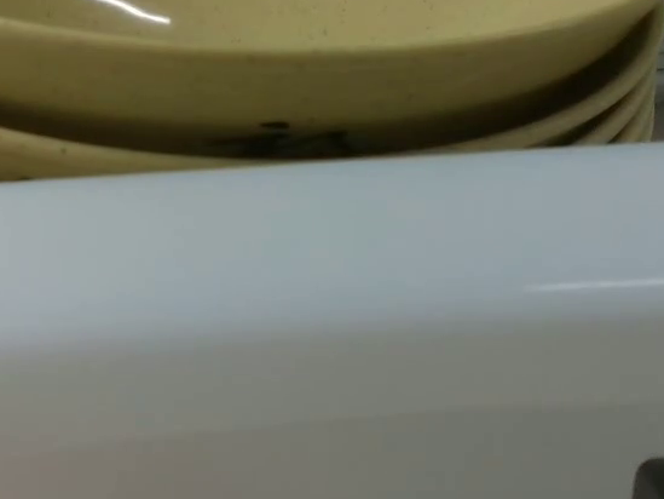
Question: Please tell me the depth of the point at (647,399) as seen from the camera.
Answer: It's about 140 mm away.

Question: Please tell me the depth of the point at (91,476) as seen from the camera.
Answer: It's about 148 mm away.

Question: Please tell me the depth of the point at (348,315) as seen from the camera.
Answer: It's about 128 mm away.

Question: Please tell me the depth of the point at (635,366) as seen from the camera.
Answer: It's about 135 mm away.

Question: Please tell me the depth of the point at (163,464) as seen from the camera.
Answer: It's about 147 mm away.

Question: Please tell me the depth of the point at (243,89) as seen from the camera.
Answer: It's about 170 mm away.

